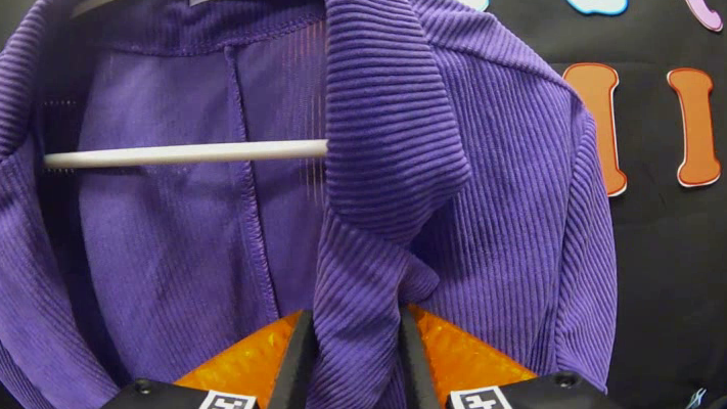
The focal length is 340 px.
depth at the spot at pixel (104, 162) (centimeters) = 10.6
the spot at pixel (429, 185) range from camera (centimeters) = 11.0
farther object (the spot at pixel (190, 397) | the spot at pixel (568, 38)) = spot at pixel (568, 38)
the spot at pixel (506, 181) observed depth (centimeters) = 13.4
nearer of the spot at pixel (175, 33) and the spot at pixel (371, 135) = spot at pixel (371, 135)
